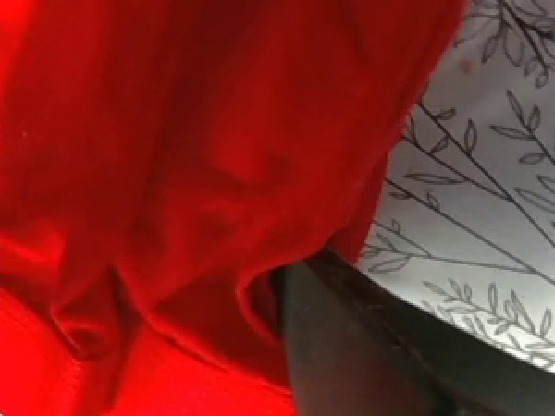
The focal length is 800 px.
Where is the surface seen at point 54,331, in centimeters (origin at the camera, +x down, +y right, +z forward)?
(2.3, -4.1, 14.6)

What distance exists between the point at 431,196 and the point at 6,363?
89 millimetres

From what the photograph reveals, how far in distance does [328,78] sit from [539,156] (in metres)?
0.03

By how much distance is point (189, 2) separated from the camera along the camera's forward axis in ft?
0.36

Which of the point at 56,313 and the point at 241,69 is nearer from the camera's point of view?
the point at 241,69

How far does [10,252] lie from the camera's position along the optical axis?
0.14 metres

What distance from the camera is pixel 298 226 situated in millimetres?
125

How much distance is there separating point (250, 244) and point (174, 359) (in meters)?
0.04

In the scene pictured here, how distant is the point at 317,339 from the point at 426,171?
34 mm

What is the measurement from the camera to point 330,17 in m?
0.11

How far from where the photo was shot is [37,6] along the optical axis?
0.371 feet

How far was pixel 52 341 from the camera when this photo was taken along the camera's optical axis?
0.15 m

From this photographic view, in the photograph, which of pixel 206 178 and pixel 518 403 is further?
pixel 206 178

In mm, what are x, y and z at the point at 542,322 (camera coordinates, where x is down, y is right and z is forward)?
(18, 42, 142)

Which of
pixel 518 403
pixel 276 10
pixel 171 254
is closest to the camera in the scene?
pixel 518 403

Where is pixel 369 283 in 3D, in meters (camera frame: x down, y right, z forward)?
(0.010, 0.012, 0.116)

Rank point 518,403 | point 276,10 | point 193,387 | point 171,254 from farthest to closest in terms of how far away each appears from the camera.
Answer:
1. point 193,387
2. point 171,254
3. point 276,10
4. point 518,403

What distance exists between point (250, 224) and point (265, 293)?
0.057 ft

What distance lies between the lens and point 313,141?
0.12m

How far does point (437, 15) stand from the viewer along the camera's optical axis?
107 mm

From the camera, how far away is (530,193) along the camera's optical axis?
128mm

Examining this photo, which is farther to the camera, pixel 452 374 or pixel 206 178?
pixel 206 178

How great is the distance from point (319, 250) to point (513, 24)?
1.73 inches
